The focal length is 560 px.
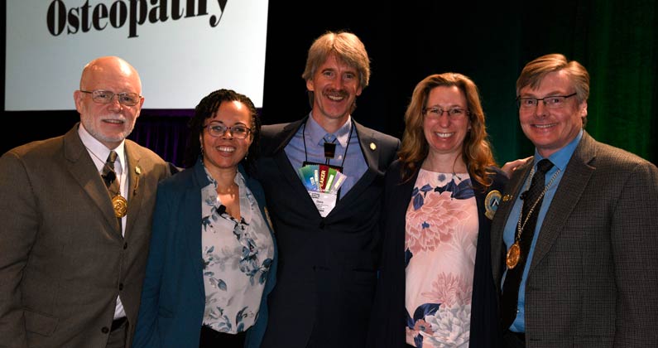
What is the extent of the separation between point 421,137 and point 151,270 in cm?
140

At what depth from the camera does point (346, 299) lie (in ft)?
8.61

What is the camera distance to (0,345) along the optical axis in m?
2.02

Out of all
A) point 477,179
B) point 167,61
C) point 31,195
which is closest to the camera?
point 31,195

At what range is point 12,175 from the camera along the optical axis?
82.1 inches

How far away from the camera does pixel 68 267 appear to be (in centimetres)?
214

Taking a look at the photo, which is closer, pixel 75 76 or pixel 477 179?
pixel 477 179

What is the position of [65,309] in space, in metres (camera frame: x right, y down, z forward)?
(-1.01, 0.52, 2.14)

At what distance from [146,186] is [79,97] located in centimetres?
48

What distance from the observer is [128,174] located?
239cm

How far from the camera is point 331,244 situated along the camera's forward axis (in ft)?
8.54

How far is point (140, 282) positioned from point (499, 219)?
60.4 inches

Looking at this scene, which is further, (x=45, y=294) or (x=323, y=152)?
(x=323, y=152)

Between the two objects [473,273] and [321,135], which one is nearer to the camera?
[473,273]

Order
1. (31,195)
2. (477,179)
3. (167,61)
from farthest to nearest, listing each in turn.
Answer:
(167,61), (477,179), (31,195)

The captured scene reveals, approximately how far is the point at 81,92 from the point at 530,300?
2012 millimetres

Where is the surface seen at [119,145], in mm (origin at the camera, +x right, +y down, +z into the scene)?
(-911, -124, 2436)

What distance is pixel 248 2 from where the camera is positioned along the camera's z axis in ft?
16.8

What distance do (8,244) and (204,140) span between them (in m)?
0.87

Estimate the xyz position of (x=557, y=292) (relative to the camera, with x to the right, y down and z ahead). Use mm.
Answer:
(824, 428, 2020)

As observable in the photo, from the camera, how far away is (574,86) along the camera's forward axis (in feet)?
7.15

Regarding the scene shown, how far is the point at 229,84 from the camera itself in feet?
17.1

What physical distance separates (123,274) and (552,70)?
6.16ft
